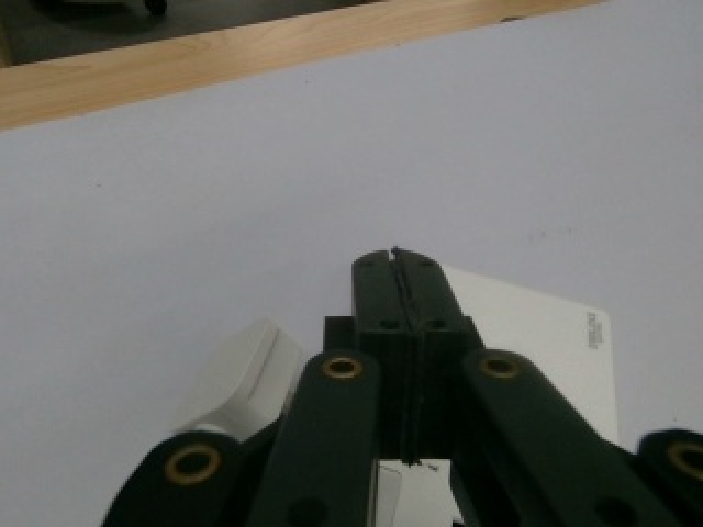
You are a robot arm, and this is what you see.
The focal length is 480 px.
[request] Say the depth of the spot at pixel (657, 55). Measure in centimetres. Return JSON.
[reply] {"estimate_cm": 34.9}
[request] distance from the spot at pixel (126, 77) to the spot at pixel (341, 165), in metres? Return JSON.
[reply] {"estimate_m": 0.168}
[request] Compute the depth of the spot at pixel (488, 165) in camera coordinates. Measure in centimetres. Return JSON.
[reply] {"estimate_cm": 25.6}
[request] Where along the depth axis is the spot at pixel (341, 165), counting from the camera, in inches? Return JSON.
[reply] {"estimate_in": 9.6}
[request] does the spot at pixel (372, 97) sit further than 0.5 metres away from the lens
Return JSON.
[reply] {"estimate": false}
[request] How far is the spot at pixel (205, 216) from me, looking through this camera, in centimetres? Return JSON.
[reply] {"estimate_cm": 21.6}
